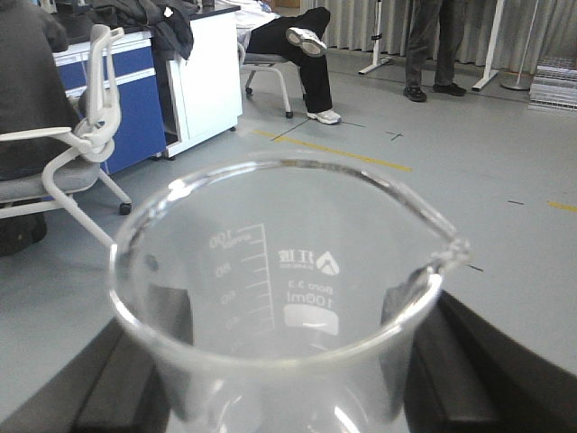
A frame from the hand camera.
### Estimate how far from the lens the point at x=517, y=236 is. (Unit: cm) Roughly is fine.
195 cm

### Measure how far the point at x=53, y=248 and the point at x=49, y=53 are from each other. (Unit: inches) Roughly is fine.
33 in

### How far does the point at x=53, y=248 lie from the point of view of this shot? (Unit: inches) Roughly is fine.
76 in

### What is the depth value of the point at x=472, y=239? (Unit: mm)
1938 mm

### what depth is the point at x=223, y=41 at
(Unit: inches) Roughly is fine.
107 in

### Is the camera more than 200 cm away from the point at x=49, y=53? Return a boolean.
false

